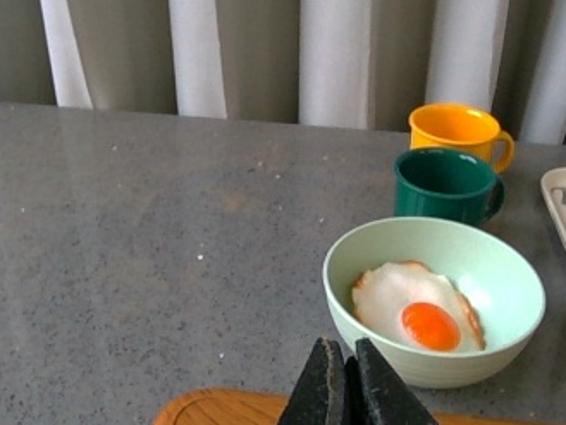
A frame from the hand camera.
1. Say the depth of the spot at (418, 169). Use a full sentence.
The z-distance from the camera to the spot at (418, 169) is 52.6cm.
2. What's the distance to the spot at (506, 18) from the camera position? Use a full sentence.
From the look of it, the spot at (506, 18) is 61.6cm from the camera.
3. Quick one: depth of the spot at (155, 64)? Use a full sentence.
The range from the camera to the spot at (155, 64) is 72.8cm.
